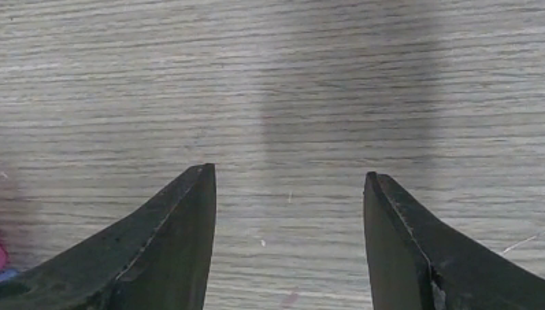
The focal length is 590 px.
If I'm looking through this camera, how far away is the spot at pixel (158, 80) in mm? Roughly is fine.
199 millimetres.
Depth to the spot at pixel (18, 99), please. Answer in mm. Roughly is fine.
218 millimetres.
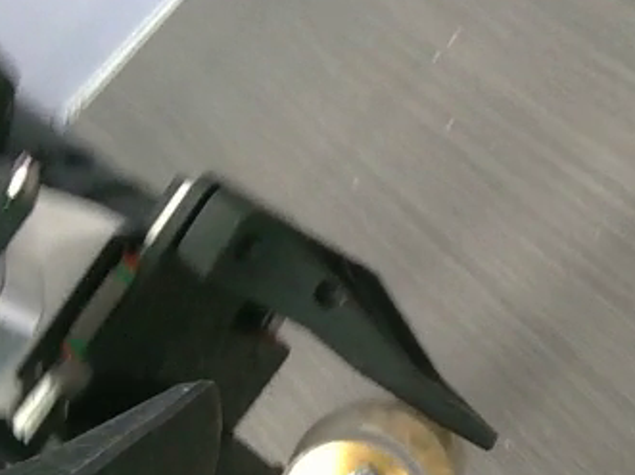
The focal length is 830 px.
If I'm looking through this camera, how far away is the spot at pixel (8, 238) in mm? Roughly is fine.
178 millimetres.
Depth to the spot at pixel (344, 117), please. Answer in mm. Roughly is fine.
579 millimetres.
